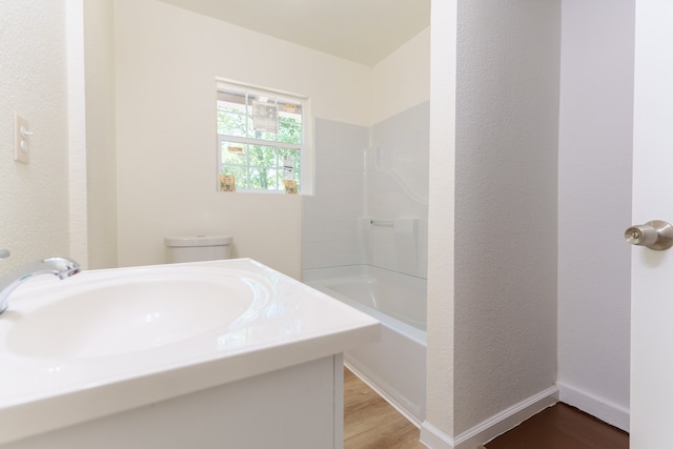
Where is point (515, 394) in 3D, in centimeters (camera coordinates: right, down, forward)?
(82, 78, 133)

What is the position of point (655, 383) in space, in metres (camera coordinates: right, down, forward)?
(0.71, 0.35, 0.65)

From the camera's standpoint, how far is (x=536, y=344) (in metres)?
1.41

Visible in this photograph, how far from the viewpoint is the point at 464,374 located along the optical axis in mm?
1144

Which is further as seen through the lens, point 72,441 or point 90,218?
point 90,218

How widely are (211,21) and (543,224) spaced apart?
8.39ft

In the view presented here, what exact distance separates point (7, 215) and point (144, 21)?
1928mm

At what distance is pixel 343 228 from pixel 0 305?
238cm

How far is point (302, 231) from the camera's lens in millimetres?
2543

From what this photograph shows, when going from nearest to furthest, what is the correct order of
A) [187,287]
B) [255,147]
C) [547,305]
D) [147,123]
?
[187,287] → [547,305] → [147,123] → [255,147]

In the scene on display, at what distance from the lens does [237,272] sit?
792 millimetres

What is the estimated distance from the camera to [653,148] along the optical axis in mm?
657

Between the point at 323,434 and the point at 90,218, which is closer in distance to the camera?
the point at 323,434

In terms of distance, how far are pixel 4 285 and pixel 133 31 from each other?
86.5 inches

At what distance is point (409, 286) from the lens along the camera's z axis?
2383 mm

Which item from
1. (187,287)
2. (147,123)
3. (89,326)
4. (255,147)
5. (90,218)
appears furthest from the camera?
(255,147)

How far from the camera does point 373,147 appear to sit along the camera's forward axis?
2.83 m

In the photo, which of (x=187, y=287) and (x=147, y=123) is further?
(x=147, y=123)

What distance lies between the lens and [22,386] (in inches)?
11.0

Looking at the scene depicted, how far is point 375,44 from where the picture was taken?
8.05ft

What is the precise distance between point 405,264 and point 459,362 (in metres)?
1.34

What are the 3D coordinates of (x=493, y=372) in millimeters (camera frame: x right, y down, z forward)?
(672, 634, 1245)

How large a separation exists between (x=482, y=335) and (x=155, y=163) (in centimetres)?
221
